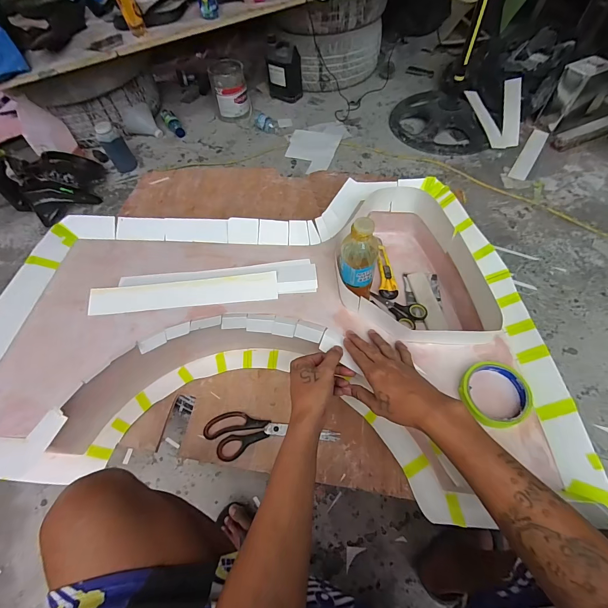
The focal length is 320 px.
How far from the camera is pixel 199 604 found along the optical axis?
34.0 centimetres

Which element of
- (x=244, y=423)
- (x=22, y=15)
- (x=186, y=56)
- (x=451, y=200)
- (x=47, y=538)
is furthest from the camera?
(x=186, y=56)

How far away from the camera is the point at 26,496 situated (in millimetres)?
757

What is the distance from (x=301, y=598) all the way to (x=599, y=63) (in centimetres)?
193.1

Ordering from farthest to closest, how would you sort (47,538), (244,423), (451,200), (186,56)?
(186,56), (451,200), (244,423), (47,538)

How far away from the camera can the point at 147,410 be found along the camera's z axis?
0.617m

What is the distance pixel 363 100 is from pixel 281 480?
5.928 ft

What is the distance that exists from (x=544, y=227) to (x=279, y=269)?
1.055m

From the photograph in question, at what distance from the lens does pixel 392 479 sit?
1.748ft

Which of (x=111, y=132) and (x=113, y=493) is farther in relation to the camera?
(x=111, y=132)

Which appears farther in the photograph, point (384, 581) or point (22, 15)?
point (22, 15)

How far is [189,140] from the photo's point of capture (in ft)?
5.108

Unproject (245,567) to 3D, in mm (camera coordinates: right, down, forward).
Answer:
(-56, 251, 307)

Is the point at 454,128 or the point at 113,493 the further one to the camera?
the point at 454,128

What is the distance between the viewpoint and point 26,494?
75.8 cm

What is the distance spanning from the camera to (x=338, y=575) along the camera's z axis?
0.656 metres

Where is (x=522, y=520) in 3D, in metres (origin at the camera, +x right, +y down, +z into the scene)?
(0.196, 0.194, 0.289)

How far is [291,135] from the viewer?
148.5cm

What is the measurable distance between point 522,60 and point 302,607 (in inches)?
82.28

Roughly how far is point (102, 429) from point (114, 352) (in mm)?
166

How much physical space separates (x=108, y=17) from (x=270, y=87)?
0.729 m

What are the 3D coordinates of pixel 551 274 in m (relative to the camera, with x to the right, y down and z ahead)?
(0.781, -0.093, 1.018)

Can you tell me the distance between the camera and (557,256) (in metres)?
1.058
